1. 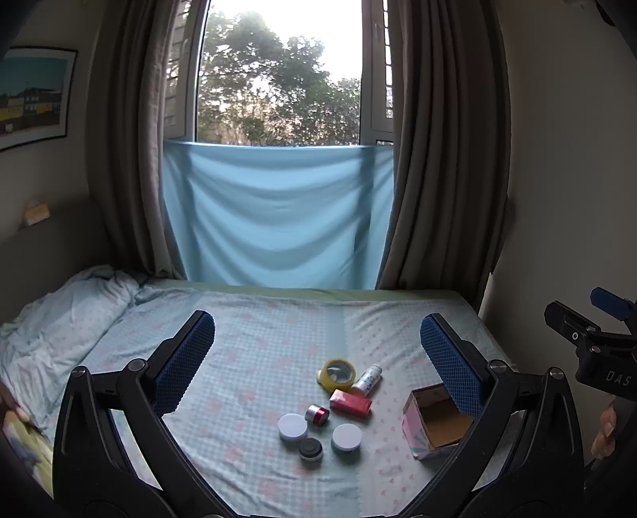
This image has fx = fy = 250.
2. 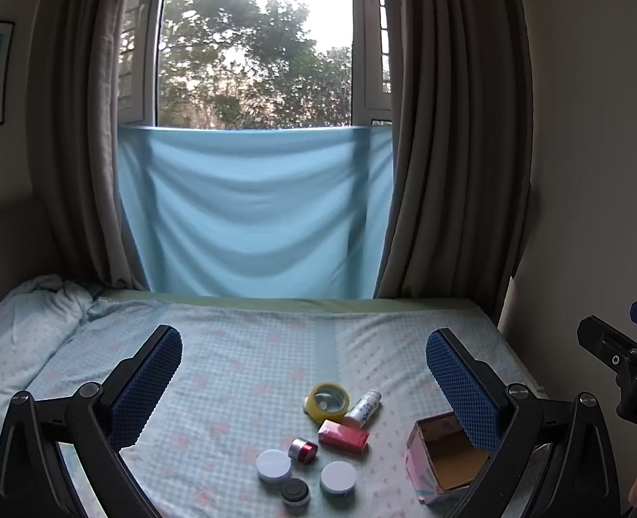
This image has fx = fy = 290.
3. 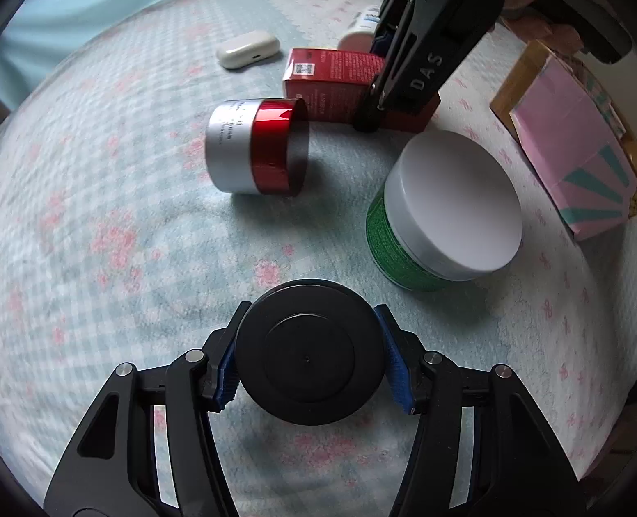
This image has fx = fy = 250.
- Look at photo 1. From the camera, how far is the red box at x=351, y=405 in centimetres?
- Roughly 52.0 cm from the viewpoint.
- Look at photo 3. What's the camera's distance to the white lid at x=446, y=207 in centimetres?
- Maybe 8.6 cm.
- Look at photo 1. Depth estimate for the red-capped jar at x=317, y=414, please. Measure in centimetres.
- Around 48.7 cm.
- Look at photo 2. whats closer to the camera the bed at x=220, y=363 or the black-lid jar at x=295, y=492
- The black-lid jar, it seems.
